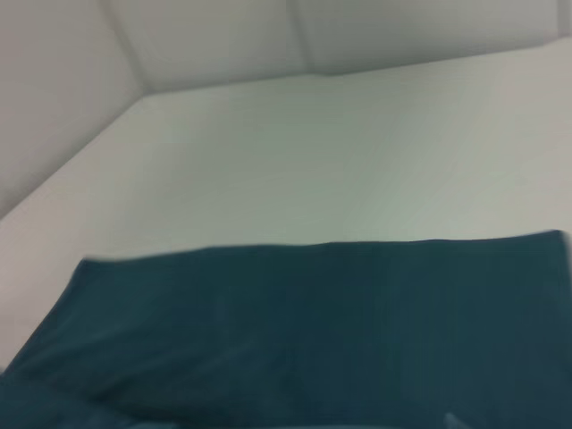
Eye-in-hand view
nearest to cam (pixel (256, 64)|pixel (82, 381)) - pixel (82, 381)
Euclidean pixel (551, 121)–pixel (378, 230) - 239 mm
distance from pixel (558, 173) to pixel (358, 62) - 406 mm
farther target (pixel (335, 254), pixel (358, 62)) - pixel (358, 62)
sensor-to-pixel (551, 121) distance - 601 mm
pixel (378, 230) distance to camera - 541 mm
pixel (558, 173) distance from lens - 529 mm
